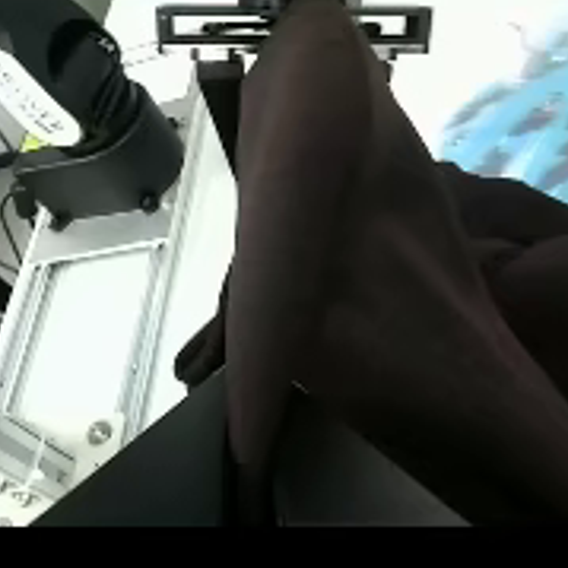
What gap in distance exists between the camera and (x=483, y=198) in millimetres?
539

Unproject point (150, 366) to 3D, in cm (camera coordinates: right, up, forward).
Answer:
(-10.7, -6.6, 57.9)

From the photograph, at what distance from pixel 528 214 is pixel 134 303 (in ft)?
1.069

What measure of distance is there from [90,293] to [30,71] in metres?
0.201

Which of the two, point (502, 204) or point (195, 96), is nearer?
point (502, 204)

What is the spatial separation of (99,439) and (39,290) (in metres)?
0.204

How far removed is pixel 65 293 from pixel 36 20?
24.3 cm

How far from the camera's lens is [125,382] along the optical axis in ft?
1.877

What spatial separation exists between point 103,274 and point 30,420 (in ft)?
0.491

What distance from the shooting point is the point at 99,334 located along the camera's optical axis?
62.0cm

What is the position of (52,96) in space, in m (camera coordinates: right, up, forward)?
(-0.186, 0.151, 0.578)

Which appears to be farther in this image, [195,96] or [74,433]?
[195,96]

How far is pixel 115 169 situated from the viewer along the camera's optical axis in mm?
639

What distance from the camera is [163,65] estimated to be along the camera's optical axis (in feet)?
2.716

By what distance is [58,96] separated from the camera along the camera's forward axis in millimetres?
583

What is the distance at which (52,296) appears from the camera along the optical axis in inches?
26.63

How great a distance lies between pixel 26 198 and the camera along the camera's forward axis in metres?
0.701

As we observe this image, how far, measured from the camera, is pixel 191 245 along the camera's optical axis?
0.651m

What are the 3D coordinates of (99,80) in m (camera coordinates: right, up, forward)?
(-0.156, 0.172, 0.612)

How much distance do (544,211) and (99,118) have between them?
0.363 m
